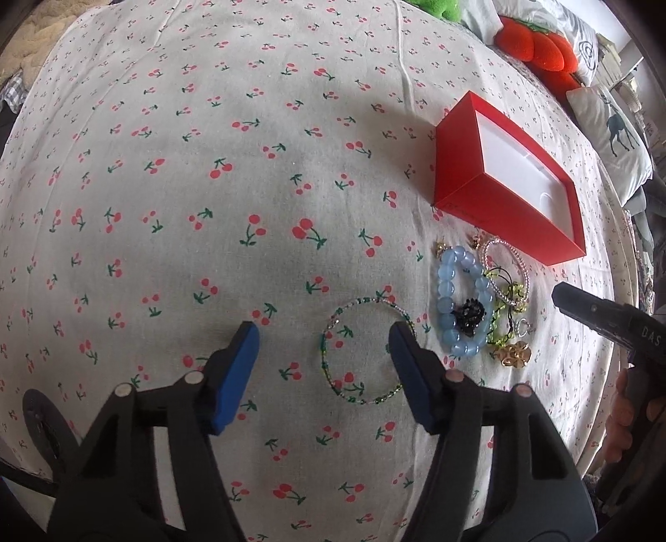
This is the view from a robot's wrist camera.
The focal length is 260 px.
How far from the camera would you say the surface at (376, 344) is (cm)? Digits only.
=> 13.6
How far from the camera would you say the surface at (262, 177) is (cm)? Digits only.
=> 14.2
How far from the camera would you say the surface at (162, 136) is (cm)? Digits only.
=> 13.6
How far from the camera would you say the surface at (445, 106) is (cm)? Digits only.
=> 20.7
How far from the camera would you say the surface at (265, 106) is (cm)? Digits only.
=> 15.9
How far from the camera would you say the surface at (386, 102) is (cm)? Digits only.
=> 18.7
